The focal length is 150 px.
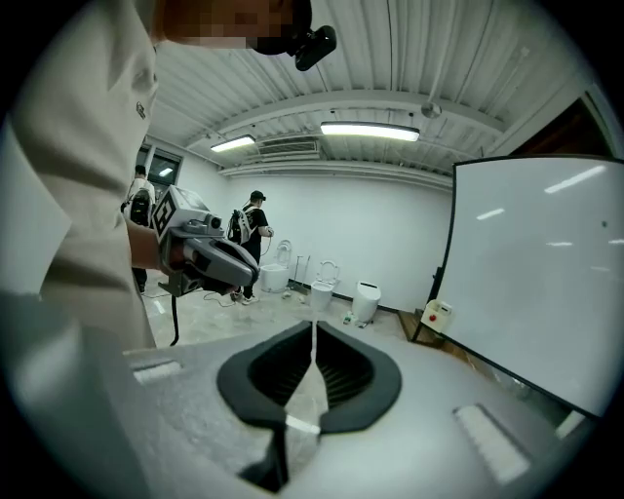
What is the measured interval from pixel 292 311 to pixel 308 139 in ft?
9.605

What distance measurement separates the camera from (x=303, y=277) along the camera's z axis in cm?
318.4

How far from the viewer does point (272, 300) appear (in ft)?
7.672

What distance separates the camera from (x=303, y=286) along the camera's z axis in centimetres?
317.1

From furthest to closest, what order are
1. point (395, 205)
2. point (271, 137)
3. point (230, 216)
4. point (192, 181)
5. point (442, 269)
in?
point (230, 216)
point (192, 181)
point (395, 205)
point (271, 137)
point (442, 269)

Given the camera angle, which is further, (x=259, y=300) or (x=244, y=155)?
(x=244, y=155)

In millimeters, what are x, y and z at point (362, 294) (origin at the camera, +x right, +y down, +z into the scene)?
(756, 697, 2118)

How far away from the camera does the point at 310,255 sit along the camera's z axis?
123.61 inches

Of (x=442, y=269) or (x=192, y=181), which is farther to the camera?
(x=192, y=181)

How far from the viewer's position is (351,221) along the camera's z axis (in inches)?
111.79

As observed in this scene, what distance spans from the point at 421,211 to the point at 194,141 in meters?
4.880

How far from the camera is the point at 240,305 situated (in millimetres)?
1955

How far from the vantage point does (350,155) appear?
2.629 m

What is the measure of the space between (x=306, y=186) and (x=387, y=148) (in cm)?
180.5

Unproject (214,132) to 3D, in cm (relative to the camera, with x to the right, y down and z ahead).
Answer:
(-177.6, -211.5, 193.8)

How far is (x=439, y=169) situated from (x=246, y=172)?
4483mm

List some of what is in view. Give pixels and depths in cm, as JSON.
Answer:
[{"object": "eraser", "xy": [440, 315], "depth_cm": 49.5}]

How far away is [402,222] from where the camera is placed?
2.522 metres
